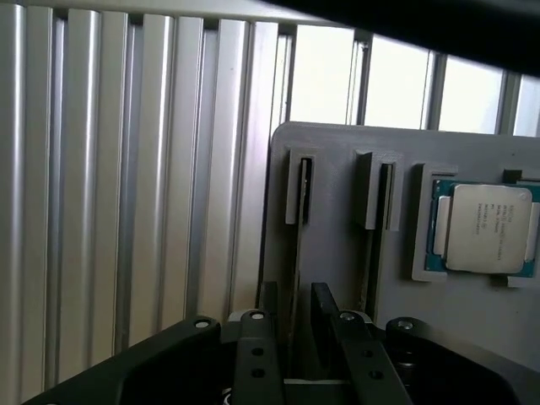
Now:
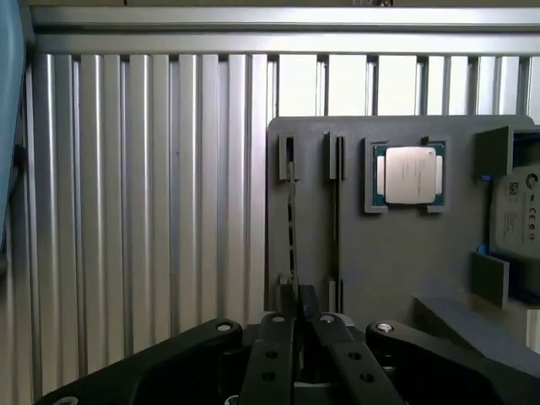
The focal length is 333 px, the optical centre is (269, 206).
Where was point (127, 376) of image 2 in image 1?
on the gripper
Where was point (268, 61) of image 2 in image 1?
[280, 34]
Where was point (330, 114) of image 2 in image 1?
[369, 120]
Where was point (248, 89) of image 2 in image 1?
[246, 74]
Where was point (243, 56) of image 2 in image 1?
[242, 24]
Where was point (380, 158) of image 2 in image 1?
[443, 198]
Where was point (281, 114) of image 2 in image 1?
[294, 115]
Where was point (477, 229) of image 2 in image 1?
out of view
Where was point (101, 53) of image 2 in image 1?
[23, 0]
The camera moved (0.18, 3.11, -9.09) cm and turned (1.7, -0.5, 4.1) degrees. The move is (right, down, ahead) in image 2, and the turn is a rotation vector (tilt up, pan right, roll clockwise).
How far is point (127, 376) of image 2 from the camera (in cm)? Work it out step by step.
Same point in image 1: it moves with the camera, so can't triangulate
Depth by eye ~ 7.8 cm
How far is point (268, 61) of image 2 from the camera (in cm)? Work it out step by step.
Same point in image 1: (280, 34)
Lens distortion: small
With the camera's turn undone = (280, 34) rotated by (-1.7, 0.5, -4.1) degrees = (271, 46)
Shift in y = 46 - 61 = -15 px
Pixels from centre = 46 - 206 = -160 px
Depth = (focal length * move down - pixels from centre * move ahead) / shift = (333 * 3.11 - (-160) * (-9.09)) / (-15) = (1035.63 - 1454.4) / (-15) = -418.77 / (-15) = 27.9 cm
